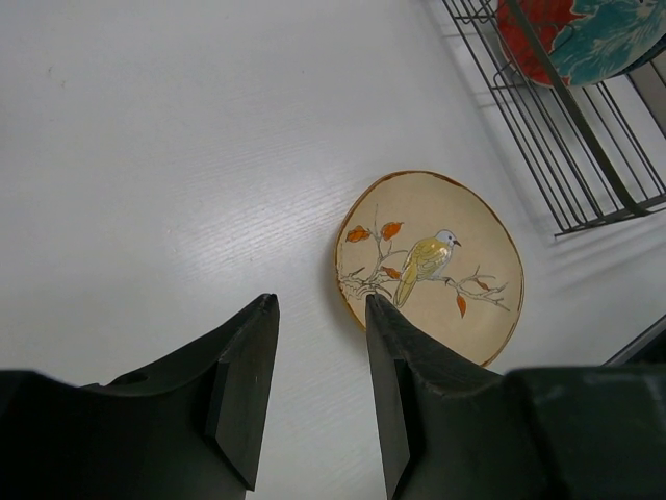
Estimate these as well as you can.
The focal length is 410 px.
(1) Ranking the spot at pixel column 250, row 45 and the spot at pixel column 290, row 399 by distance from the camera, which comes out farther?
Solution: Given the spot at pixel column 250, row 45 and the spot at pixel column 290, row 399, the farther one from the lens is the spot at pixel column 250, row 45.
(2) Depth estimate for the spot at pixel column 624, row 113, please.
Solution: The range from the camera to the spot at pixel column 624, row 113 is 601 mm.
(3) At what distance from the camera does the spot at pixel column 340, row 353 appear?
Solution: Looking through the camera, the spot at pixel column 340, row 353 is about 354 mm away.
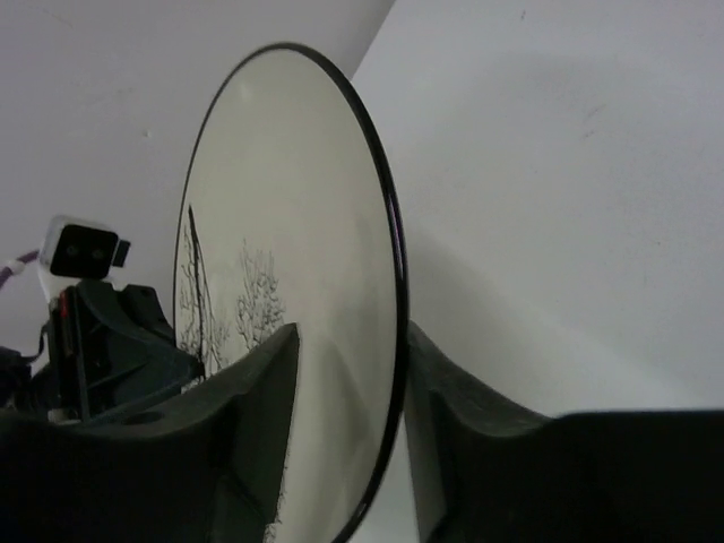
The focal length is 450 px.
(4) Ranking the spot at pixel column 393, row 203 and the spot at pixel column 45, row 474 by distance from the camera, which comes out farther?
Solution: Given the spot at pixel column 393, row 203 and the spot at pixel column 45, row 474, the farther one from the lens is the spot at pixel column 393, row 203.
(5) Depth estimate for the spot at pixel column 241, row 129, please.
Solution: The range from the camera to the spot at pixel column 241, row 129 is 213 mm.
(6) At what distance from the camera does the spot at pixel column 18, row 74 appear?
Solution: Looking through the camera, the spot at pixel column 18, row 74 is about 458 mm away.
